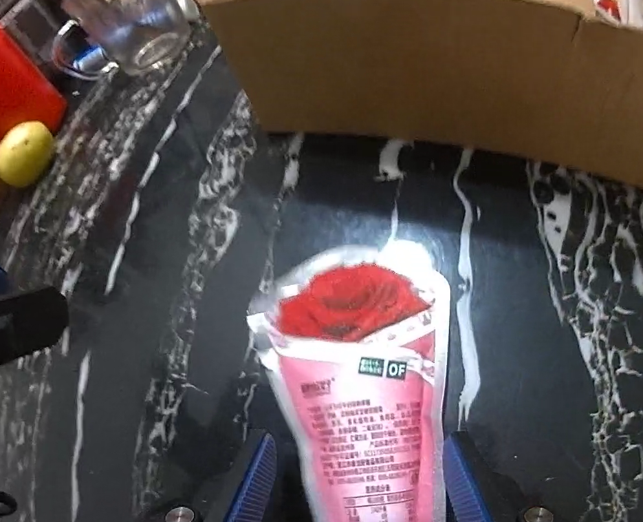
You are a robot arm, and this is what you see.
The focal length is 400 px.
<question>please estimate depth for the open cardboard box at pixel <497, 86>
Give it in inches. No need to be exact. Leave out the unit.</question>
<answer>5</answer>
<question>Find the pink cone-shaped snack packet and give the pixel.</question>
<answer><368, 442></answer>
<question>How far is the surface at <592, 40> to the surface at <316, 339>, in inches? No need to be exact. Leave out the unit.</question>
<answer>6</answer>
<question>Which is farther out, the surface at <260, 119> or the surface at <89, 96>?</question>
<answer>surface at <89, 96></answer>
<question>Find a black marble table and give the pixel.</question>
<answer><562, 345></answer>
